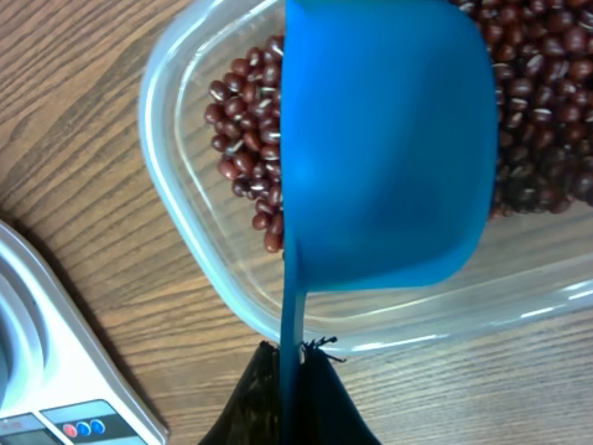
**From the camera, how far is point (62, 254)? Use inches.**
about 9.8in

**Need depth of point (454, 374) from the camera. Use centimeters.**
about 21.1cm

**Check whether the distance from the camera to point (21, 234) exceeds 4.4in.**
yes

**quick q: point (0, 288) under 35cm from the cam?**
yes

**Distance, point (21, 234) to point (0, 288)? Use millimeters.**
about 42mm

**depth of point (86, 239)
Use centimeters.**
about 23.9cm

